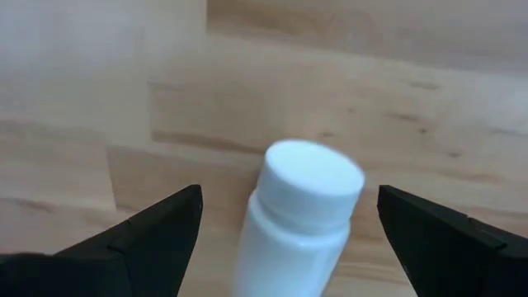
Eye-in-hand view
Prompt: What distance is the white bottle located at x=294, y=243 from the robot's fingertips, in meters? Tell me briefly.
Response: The white bottle located at x=294, y=243 sits 0.019 m from the gripper's fingertips.

